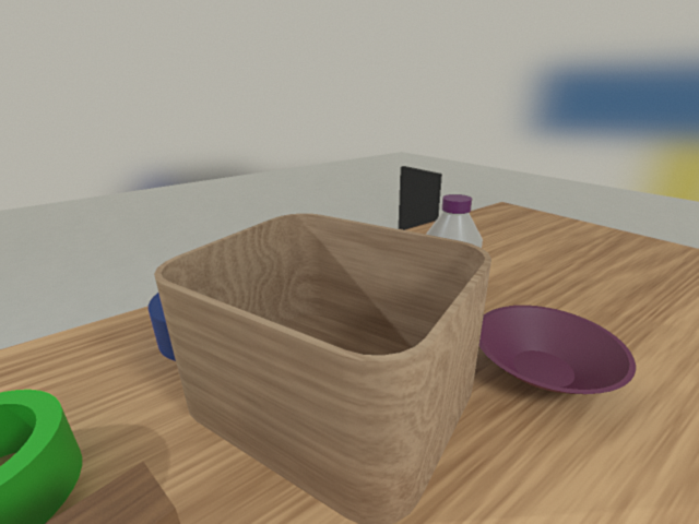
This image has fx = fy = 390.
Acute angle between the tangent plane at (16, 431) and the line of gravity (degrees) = 0
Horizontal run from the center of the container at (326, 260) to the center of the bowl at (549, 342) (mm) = 204
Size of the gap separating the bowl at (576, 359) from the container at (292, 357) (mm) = 7
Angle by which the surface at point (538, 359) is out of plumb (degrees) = 90
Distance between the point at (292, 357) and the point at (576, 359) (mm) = 300
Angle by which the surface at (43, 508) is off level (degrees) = 90
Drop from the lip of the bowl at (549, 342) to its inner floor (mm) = 30
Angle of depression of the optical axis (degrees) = 25
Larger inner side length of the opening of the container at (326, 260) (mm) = 212
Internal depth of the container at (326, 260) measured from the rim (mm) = 125
